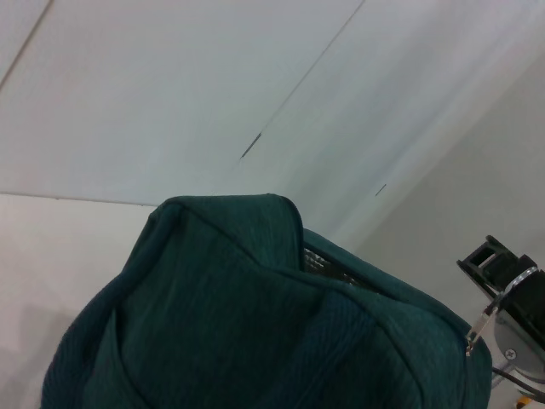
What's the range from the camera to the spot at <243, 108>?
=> 658 millimetres
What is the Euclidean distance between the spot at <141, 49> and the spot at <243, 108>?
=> 205 millimetres
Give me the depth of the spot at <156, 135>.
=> 575 millimetres
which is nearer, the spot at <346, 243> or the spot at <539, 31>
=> The spot at <539, 31>
